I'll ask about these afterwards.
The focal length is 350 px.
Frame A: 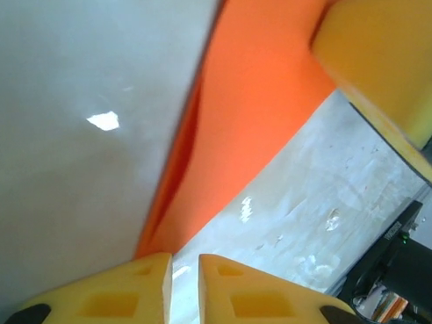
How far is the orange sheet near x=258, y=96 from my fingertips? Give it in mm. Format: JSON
{"estimate_mm": 50}
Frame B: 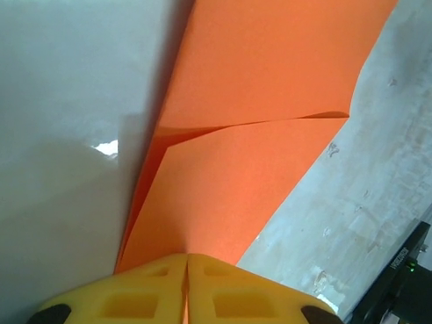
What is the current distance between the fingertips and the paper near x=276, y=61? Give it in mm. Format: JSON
{"estimate_mm": 61}
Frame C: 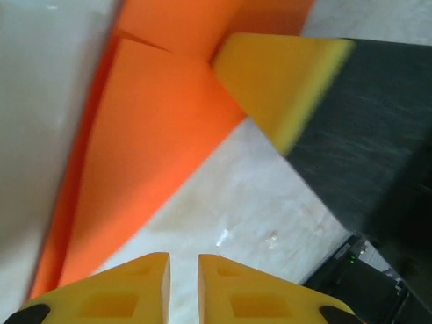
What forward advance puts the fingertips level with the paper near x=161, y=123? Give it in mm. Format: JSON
{"estimate_mm": 34}
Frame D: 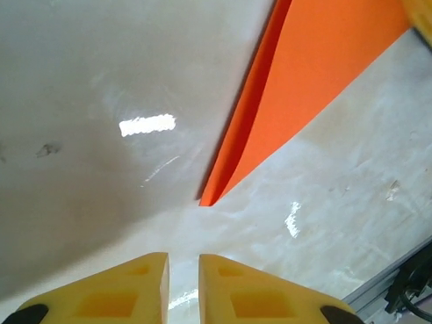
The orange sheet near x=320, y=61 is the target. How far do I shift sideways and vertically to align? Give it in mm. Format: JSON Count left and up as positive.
{"left_mm": -44, "up_mm": 46}
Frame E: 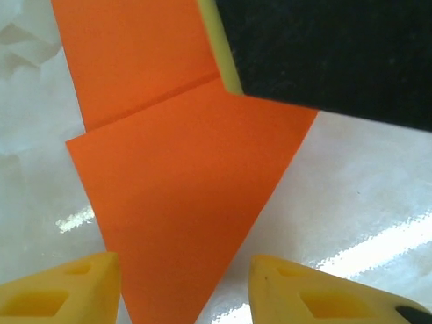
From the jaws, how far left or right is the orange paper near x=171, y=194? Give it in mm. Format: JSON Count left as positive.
{"left_mm": 5}
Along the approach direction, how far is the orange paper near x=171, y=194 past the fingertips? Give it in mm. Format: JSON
{"estimate_mm": 31}
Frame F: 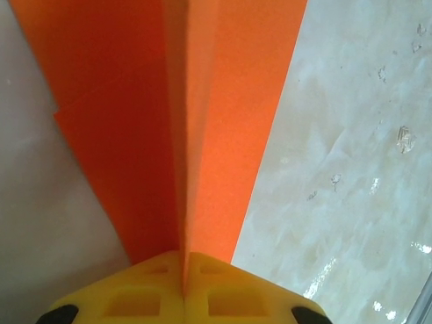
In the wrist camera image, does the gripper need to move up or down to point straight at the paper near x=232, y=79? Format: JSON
{"estimate": "up"}
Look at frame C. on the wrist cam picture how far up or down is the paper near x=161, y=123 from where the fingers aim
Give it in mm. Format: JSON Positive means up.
{"up_mm": 29}
